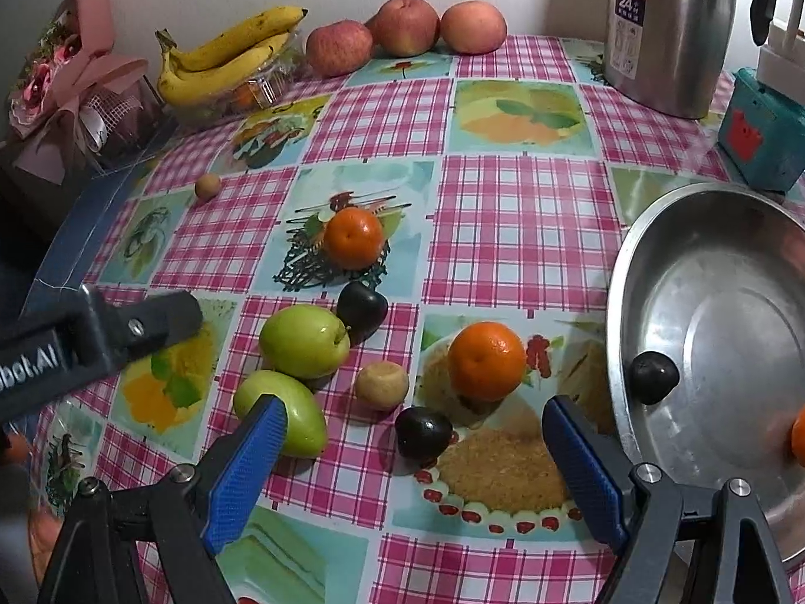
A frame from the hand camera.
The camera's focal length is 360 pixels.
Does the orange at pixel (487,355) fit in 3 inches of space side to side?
yes

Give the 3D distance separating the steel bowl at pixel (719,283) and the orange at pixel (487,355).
approx. 6.7 inches

